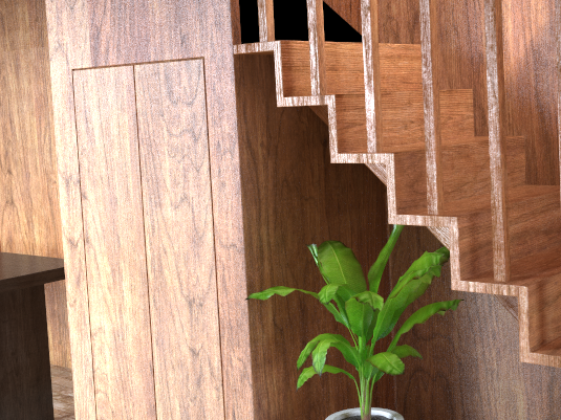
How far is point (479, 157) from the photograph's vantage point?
302 cm

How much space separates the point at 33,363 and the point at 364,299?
2.15m

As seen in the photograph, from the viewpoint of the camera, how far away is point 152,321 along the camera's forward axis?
3432mm

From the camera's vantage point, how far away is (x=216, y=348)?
323 cm

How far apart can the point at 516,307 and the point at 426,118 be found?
2.24ft

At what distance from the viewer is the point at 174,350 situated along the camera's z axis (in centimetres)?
337

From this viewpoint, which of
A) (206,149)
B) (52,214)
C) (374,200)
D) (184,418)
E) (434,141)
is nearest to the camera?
(434,141)

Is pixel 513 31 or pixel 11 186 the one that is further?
pixel 11 186

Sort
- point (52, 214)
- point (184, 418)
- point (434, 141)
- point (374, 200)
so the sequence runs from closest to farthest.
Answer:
point (434, 141) < point (184, 418) < point (374, 200) < point (52, 214)

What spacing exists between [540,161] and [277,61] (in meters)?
1.03

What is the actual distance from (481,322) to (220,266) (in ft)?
3.38

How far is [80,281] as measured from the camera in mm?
3688

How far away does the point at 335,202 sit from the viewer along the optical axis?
3.44m

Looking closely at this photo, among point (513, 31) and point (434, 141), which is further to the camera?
point (513, 31)

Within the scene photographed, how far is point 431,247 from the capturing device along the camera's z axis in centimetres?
358

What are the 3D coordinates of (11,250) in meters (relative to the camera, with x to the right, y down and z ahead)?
(-1.54, 0.23, 5.48)

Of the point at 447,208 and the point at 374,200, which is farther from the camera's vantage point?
the point at 374,200

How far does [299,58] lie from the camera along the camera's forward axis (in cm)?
294

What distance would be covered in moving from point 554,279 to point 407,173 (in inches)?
20.2

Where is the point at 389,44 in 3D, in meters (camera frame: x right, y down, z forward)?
(0.39, -0.60, 3.32)

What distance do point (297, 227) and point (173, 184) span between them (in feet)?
1.50

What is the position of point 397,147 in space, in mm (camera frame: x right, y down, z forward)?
(375, -201, 2949)

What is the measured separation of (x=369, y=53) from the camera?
2699 mm
